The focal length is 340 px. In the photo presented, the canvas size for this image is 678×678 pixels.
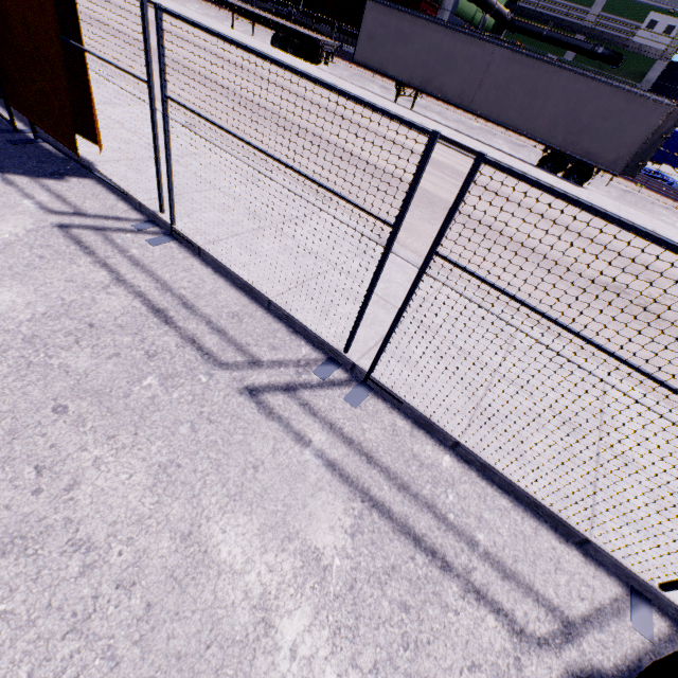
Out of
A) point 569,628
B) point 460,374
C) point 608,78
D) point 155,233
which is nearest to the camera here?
point 569,628

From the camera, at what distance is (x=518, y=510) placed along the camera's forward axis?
9.87 feet

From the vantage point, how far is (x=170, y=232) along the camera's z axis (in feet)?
14.9

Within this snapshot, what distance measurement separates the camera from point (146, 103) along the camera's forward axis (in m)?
7.44

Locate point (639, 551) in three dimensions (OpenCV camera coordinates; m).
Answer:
(2.55, 1.80, 2.87)

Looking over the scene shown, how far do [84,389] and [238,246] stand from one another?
2.51 metres

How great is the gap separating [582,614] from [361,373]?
2535 millimetres

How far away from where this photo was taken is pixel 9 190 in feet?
14.0

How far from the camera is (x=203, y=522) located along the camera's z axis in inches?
90.6

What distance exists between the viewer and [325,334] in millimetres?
3738

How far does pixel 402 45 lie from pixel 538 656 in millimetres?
23356

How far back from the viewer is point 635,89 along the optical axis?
1347 centimetres

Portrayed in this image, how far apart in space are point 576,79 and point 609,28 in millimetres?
28954

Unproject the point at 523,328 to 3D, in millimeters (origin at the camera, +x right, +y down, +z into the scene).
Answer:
(2678, -146, 4910)

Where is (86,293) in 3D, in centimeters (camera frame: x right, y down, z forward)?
(-255, -45, 343)

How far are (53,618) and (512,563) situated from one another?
302cm

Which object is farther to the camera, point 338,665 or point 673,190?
point 673,190

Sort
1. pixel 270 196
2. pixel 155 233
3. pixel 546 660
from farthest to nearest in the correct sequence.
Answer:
pixel 270 196 → pixel 155 233 → pixel 546 660

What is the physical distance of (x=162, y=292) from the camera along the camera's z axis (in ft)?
12.2

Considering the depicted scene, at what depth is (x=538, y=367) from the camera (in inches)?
172

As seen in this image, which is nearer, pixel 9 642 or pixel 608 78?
pixel 9 642

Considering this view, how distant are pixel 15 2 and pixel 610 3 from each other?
50672 mm

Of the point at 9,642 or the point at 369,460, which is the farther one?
the point at 369,460
